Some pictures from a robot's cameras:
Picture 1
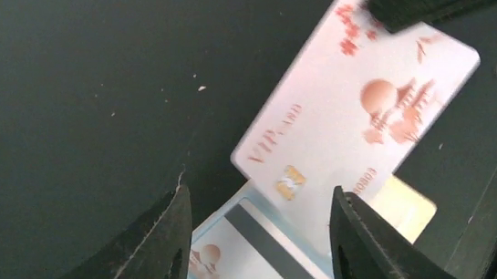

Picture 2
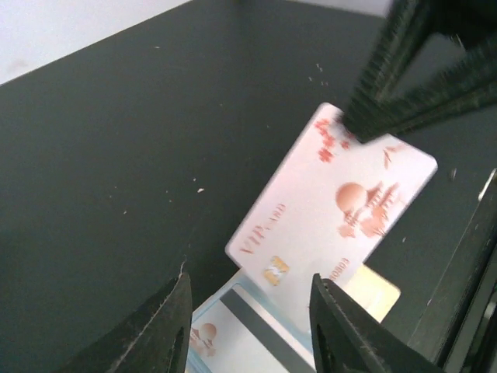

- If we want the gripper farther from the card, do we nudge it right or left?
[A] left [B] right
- A
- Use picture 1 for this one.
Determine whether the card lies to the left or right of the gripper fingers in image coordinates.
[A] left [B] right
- B
